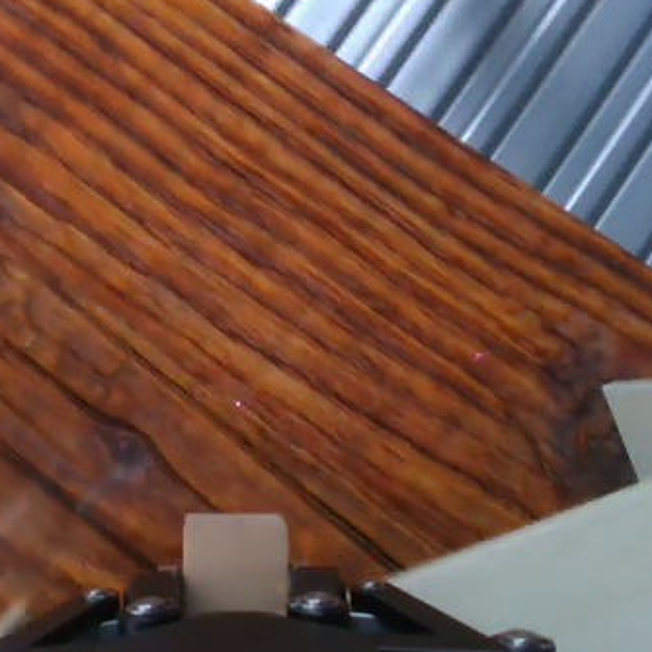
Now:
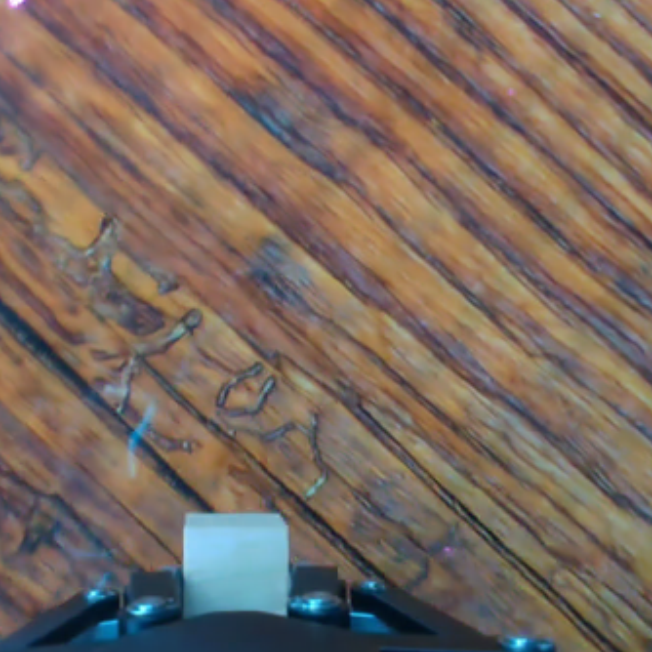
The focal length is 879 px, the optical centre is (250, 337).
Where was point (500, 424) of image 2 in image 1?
[151, 292]
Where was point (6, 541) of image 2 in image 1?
out of view
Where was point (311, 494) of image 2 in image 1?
[27, 346]
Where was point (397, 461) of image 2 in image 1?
[84, 321]
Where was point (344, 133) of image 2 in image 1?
[33, 112]
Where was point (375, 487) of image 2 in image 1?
[71, 338]
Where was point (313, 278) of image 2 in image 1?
[20, 204]
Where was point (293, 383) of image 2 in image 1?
[10, 274]
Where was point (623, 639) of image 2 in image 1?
[243, 428]
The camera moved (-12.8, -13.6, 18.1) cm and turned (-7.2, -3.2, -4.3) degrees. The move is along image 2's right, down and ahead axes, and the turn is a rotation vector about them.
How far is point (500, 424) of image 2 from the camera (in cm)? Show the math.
Match in image 1: (151, 292)
Lens distortion: small
Corrected for the turn = (151, 292) rotated by (7.2, 3.2, 4.3) degrees = (207, 175)
Shift in x = 207 - 500 = -293 px
Pixels from centre = 207 - 250 = -43 px
Depth = (focal length · move right - pixels from centre · move ahead) / shift = (879 · (-12.8) - (-43) · 18.1) / (-293) = (-11251.2 - (-778.3)) / (-293) = -10472.9 / (-293) = 35.7 cm
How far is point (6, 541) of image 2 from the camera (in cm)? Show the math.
Match in image 1: out of view, so can't triangulate
Depth by eye ≈ 35.9 cm
